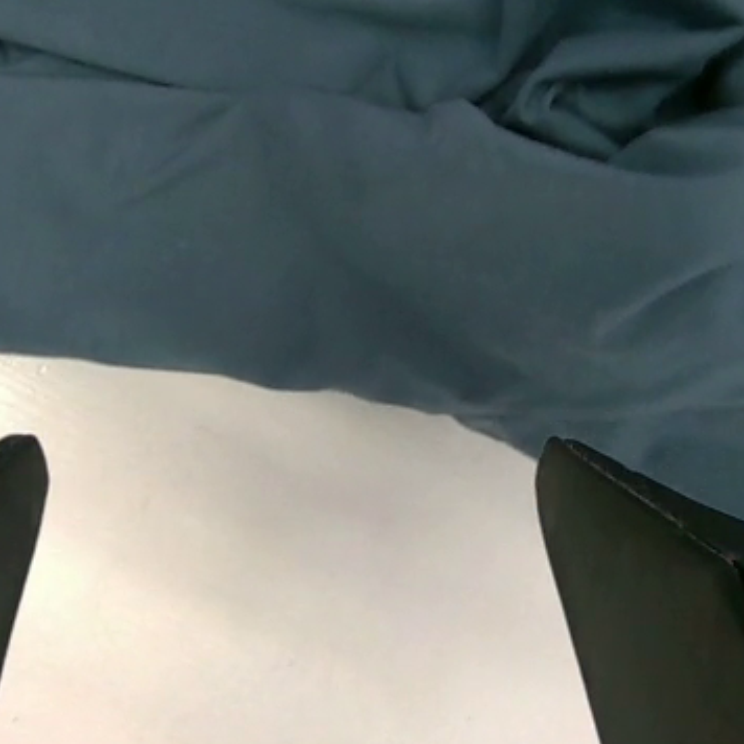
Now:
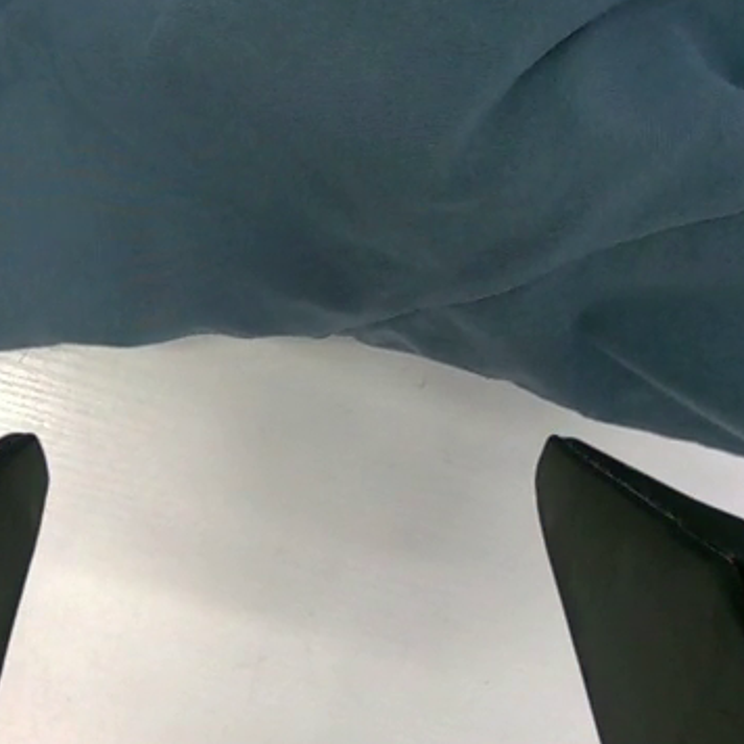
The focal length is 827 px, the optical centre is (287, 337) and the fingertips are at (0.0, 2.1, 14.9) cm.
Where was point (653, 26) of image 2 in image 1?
out of view
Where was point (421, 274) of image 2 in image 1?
[545, 392]
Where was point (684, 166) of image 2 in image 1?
out of view
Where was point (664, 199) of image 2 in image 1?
out of view
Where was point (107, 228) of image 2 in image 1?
[284, 292]
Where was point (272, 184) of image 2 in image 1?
[450, 300]
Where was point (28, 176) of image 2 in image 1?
[222, 234]
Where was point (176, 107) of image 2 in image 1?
[390, 225]
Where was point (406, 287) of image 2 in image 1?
[528, 397]
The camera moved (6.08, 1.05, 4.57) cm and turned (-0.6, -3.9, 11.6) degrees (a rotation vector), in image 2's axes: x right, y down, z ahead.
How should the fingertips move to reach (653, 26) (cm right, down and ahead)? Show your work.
Match in image 1: out of view, so can't triangulate
Depth ≈ 14.0 cm
Right of the camera = (x − centre x) × depth / focal length = (653 − 287) × 14.0 / 827 = 6.2 cm
Down from the camera = (y − centre y) × depth / focal length = (26 − 337) × 14.0 / 827 = -5.3 cm
From the fingertips = (right, down, depth) − fingertips = (6.2, -5.3, 14.0) − (0.0, 2.1, 14.9) = (6.2, -7.4, -0.9) cm
Between the fingers? no
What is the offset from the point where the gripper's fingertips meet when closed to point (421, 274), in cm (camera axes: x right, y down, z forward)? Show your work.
Match in image 1: (545, 392)
Lens distortion: small
With the camera's turn undone = (545, 392) rotated by (0.6, 3.9, -11.6) degrees = (613, 325)
Parallax in x = 613 − 421 = 192 px
Pixels from centre = 613 − 287 = 326 px
Depth = (focal length × move right − pixels from centre × move ahead) / parallax = (827 × 6.08 − 326 × 4.57) / 192 = (5028.16 − 1489.82) / 192 = 3538.34 / 192 = 18.4 cm
Right of the camera = (x − centre x) × depth / focal length = (421 − 287) × 18.4 / 827 = 3.0 cm
Down from the camera = (y − centre y) × depth / focal length = (274 − 337) × 18.4 / 827 = -1.4 cm
From the fingertips = (right, down, depth) − fingertips = (3.0, -1.4, 18.4) − (0.0, 2.1, 14.9) = (3.0, -3.5, 3.5) cm
Between the fingers? no
